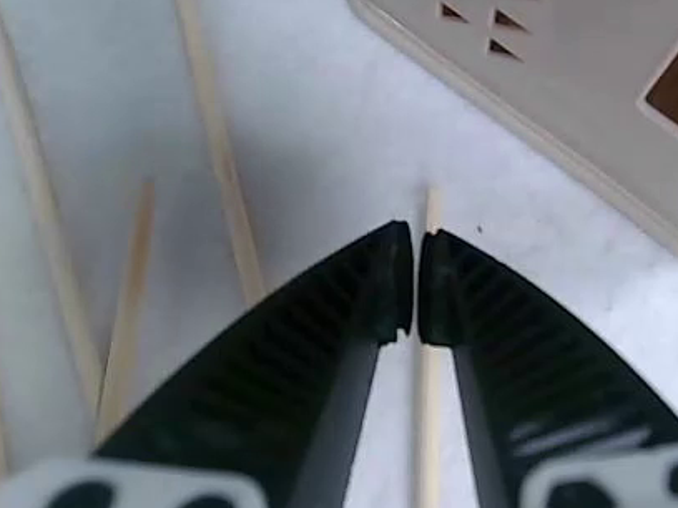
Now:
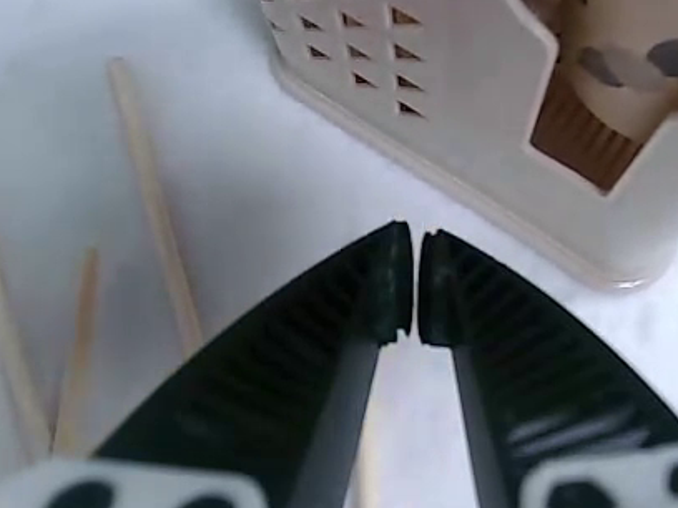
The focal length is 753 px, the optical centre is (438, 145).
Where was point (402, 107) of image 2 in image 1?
[495, 46]
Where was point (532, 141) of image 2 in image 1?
[649, 99]
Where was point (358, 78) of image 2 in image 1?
[446, 10]
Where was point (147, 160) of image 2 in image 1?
[208, 83]
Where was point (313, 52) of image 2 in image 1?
out of view
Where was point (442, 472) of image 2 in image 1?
hidden
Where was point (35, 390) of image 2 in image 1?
[86, 317]
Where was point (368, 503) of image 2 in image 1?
[428, 462]
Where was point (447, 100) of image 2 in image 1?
[554, 43]
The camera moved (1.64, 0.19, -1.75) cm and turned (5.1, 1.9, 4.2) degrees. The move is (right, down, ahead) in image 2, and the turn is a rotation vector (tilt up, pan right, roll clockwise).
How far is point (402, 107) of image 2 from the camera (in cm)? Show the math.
Match in image 1: (495, 46)
Lens distortion: small
Corrected for the turn = (495, 46) rotated by (-5.1, -1.9, -4.2) degrees = (465, 111)
Shift in x = 465 - 402 = 63 px
Pixels from centre = 465 - 438 = 27 px
Depth = (focal length × move right - pixels from centre × move ahead) / shift = (753 × 1.64 - 27 × (-1.75)) / 63 = (1234.92 - (-47.25)) / 63 = 1282.17 / 63 = 20.4 cm
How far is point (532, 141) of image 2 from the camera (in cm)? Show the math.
Match in image 1: (649, 99)
Lens distortion: small
Corrected for the turn = (649, 99) rotated by (-5.1, -1.9, -4.2) degrees = (620, 152)
Shift in x = 620 - 532 = 88 px
Pixels from centre = 620 - 438 = 182 px
Depth = (focal length × move right - pixels from centre × move ahead) / shift = (753 × 1.64 - 182 × (-1.75)) / 88 = (1234.92 - (-318.5)) / 88 = 1553.42 / 88 = 17.7 cm
